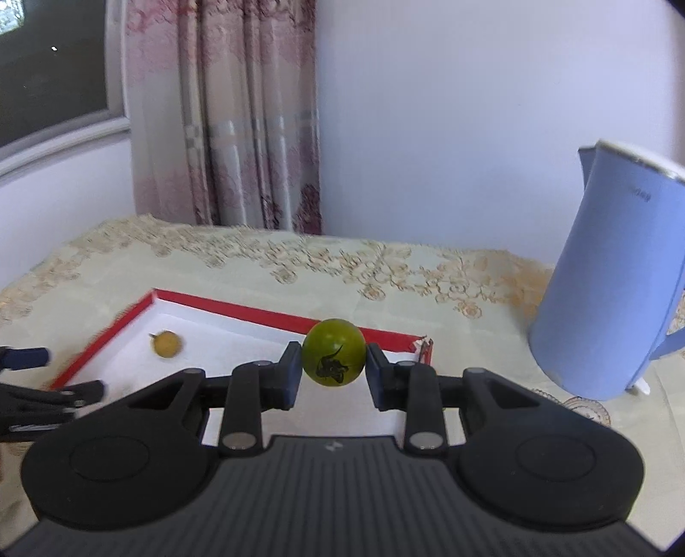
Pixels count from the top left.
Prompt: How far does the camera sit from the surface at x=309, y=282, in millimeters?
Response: Roughly 408 millimeters from the viewpoint.

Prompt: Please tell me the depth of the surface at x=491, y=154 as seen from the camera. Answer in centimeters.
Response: It's 82.8 centimeters away.

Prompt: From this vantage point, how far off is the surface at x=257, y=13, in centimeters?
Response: Looks like 71.7 centimeters.

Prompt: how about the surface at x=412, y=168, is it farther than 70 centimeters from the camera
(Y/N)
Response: Y

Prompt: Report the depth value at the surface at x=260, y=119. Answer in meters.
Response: It's about 0.888 meters away.

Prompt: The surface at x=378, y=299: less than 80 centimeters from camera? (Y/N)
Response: Y

